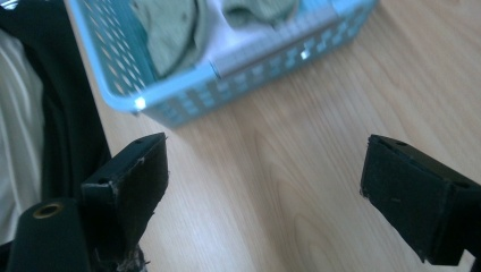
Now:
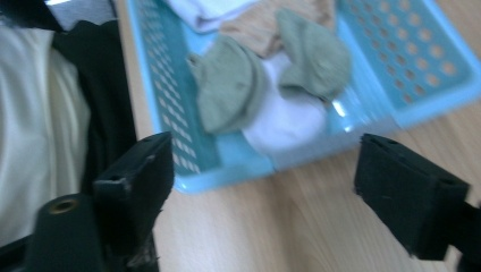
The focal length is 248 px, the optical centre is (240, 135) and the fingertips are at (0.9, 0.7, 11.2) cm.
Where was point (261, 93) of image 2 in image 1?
[207, 21]
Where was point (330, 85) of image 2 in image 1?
[278, 6]
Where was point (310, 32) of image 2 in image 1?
out of view
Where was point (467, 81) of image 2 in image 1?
out of view
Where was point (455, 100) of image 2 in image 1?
out of view
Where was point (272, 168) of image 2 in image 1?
[215, 73]
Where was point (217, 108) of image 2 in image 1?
[166, 47]
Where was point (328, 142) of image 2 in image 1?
[267, 36]
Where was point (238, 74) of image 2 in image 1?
[180, 4]
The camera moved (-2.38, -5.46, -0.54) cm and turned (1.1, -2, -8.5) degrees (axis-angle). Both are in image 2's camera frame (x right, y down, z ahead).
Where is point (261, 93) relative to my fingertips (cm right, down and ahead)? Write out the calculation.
Match in image 1: (207, 21)
Lens distortion: small
Corrected for the turn = (207, 21) rotated by (-1.1, 2, 8.5) degrees = (233, 24)
Shift in y = 24 - 93 = -69 px
Pixels from centre = 24 - 135 = -111 px
Depth = (focal length · move down - pixels from centre · move ahead) / shift = (248 · (-5.46) - (-111) · (-0.54)) / (-69) = (-1354.08 - 59.94) / (-69) = -1414.02 / (-69) = 20.5 cm
Right of the camera = (x - centre x) · depth / focal length = (261 - 240) · 20.5 / 248 = 1.7 cm
Down from the camera = (y - centre y) · depth / focal length = (93 - 135) · 20.5 / 248 = -3.5 cm
Offset = (right, down, depth) - fingertips = (1.7, -3.5, 20.5) - (0.9, 0.7, 11.2) = (0.8, -4.2, 9.3) cm
If I closed now, would that point be between the fingertips? no
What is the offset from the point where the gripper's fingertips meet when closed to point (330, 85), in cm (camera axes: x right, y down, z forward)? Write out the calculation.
Match in image 1: (278, 6)
Lens distortion: small
Corrected for the turn = (278, 6) rotated by (-1.1, 2, 8.5) degrees = (305, 19)
Shift in y = 19 - 85 = -66 px
Pixels from centre = 19 - 135 = -116 px
Depth = (focal length · move down - pixels from centre · move ahead) / shift = (248 · (-5.46) - (-116) · (-0.54)) / (-66) = (-1354.08 - 62.64) / (-66) = -1416.72 / (-66) = 21.5 cm
Right of the camera ≈ 7.9 cm
Down from the camera ≈ -4.4 cm
Offset = (right, down, depth) - fingertips = (7.9, -4.4, 21.5) - (0.9, 0.7, 11.2) = (7.0, -5.1, 10.3) cm
If I closed now, would that point be between the fingertips? no
